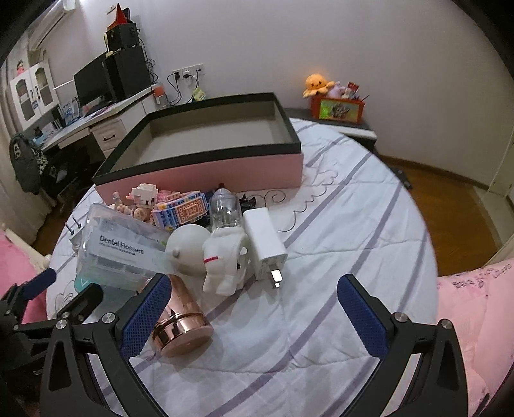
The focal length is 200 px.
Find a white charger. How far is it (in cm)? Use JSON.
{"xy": [265, 244], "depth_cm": 14.8}
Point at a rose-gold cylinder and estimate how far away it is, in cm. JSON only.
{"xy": [181, 318], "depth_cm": 11.3}
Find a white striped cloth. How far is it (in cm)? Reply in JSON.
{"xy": [337, 257], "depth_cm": 16.9}
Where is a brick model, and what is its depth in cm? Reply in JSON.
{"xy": [183, 208], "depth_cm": 16.2}
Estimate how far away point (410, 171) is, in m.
1.313
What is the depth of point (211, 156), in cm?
20.1
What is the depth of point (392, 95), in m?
0.960
